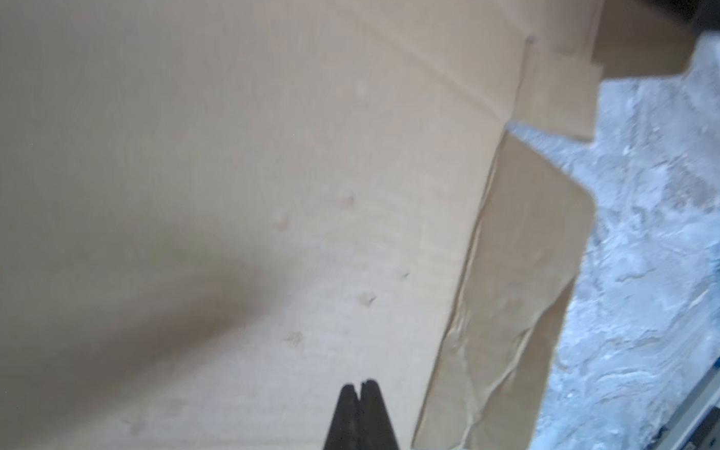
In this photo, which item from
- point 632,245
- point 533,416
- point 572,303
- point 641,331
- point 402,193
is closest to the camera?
point 402,193

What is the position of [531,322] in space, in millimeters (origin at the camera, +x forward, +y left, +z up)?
(194, -94, -50)

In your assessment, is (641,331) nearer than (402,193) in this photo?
No

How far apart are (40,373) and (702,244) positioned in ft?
1.602

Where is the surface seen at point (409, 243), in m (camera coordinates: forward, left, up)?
(0.159, -0.022, -0.008)

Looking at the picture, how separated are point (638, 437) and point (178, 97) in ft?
1.368

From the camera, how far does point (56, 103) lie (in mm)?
94

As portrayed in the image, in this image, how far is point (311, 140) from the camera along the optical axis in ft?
0.428

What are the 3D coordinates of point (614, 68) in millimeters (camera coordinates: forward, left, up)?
(213, -160, 92)

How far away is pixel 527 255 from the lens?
190 mm

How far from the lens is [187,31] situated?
10.6 centimetres

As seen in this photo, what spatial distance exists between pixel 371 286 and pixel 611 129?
8.21 inches

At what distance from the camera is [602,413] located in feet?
0.890

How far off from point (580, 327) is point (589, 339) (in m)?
0.016

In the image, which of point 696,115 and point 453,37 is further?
point 696,115

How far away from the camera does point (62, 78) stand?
94mm

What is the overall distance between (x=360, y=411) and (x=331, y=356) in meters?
0.065

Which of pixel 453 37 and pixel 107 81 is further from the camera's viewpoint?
pixel 453 37

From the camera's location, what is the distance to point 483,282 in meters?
0.182

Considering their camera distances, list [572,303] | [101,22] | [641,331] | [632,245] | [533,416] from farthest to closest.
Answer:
1. [641,331]
2. [632,245]
3. [572,303]
4. [533,416]
5. [101,22]

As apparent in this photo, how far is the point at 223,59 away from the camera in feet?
0.368

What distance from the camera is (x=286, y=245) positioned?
131 millimetres

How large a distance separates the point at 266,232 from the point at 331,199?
0.092ft
